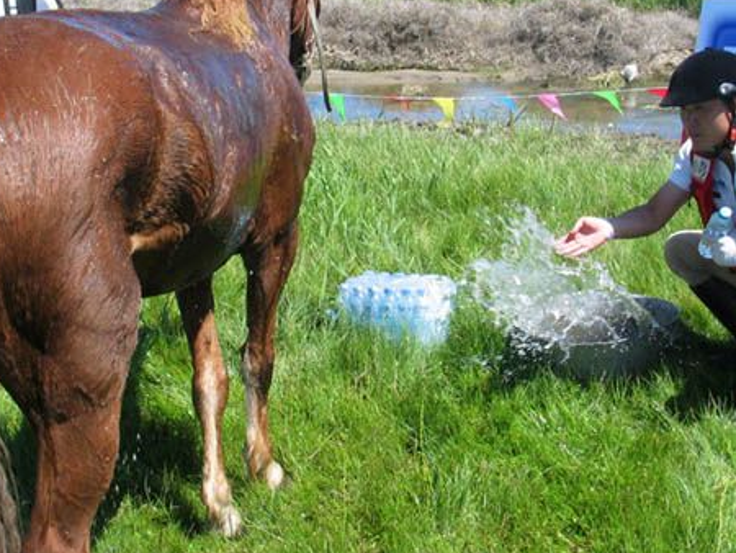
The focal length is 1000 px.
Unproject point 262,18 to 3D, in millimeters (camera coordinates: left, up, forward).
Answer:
(400, 976, 3732)

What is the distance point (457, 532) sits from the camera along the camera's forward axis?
131 inches

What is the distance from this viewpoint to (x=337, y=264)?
17.5 ft

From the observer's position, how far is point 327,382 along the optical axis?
4289 millimetres

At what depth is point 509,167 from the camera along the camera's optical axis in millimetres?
6302

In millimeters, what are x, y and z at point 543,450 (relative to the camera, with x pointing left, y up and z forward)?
(-642, -634, 3672)

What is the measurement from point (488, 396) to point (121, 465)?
1469 millimetres

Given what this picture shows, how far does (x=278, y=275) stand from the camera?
3.71 meters

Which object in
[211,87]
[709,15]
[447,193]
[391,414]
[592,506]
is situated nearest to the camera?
[211,87]

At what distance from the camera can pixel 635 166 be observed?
6.92 meters

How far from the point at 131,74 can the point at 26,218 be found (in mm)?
519

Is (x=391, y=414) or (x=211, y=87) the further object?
(x=391, y=414)

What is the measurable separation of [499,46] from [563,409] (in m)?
14.0

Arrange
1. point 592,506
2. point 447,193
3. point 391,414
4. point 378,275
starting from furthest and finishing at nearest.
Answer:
point 447,193
point 378,275
point 391,414
point 592,506

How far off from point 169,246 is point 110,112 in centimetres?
49

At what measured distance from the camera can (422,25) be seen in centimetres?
1811

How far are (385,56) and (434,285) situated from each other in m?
13.5

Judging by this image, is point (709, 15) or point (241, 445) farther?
point (709, 15)

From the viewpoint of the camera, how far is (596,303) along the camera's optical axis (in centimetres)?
443

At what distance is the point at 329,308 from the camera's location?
4.81 m

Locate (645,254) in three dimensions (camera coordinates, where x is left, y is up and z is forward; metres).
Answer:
(-1.43, 0.12, 5.15)

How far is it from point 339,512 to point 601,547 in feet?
2.91

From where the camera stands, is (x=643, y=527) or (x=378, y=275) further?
(x=378, y=275)
